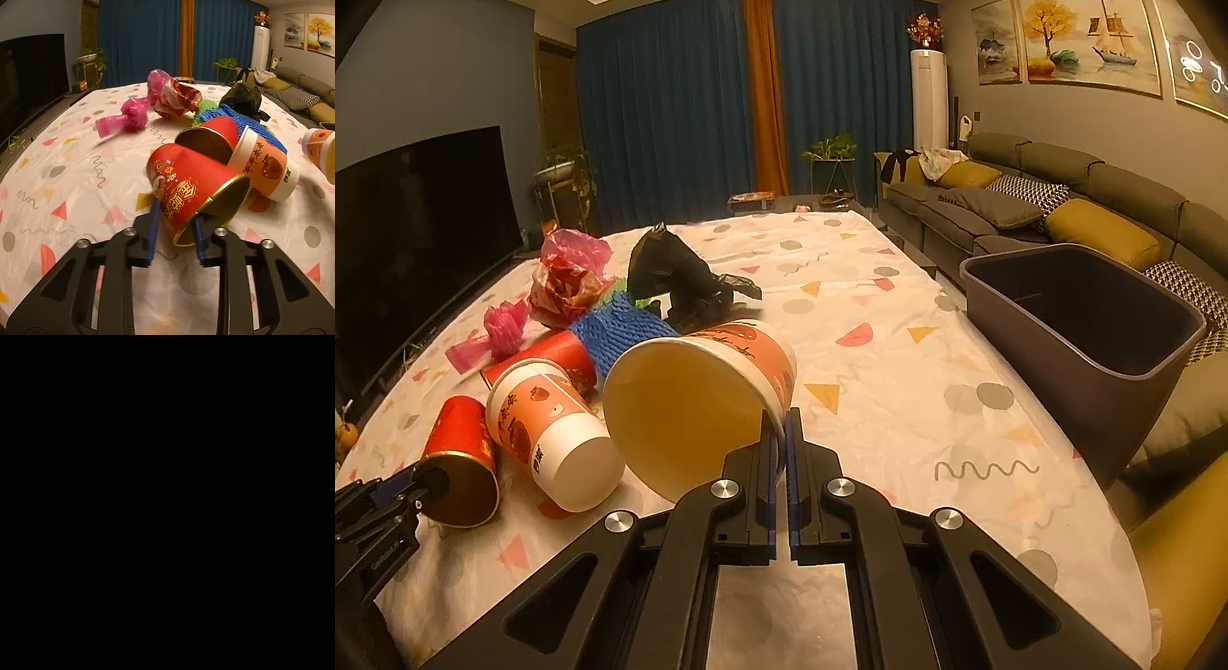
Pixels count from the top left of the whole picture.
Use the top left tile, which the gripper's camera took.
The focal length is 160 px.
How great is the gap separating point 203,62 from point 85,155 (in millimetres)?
3332

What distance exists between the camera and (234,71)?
1126 millimetres

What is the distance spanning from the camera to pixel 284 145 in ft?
0.841

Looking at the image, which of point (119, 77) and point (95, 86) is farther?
point (119, 77)

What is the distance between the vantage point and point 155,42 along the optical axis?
237.0 centimetres

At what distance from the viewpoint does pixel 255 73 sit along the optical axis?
207.6 cm

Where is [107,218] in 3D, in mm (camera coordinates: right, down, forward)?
(-64, 54, 153)

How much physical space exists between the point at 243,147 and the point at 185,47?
3.310 metres

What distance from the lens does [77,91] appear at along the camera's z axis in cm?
162.7

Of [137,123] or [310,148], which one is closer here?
[310,148]

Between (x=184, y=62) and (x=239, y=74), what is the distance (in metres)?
1.140

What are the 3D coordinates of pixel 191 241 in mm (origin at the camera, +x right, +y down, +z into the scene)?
(18, 59, 114)

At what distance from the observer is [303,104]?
1223 mm

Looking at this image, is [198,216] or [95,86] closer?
[198,216]

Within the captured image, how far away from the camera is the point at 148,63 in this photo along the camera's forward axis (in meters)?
2.676

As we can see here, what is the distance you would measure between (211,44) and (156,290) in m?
3.558

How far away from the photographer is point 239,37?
85.68 inches
